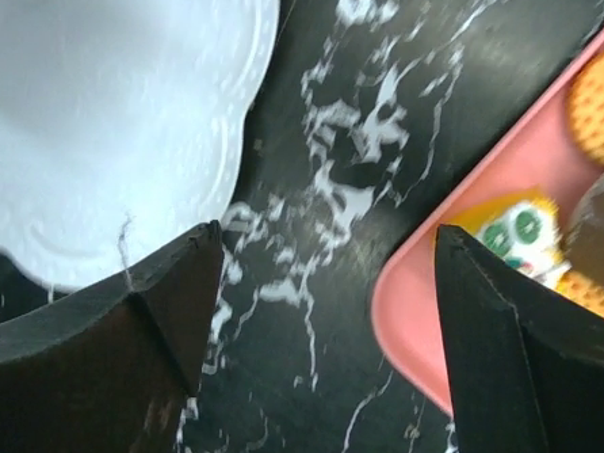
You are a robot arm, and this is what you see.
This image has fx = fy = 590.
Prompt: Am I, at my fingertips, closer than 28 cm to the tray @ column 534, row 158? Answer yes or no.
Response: yes

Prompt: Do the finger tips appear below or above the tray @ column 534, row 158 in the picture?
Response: below

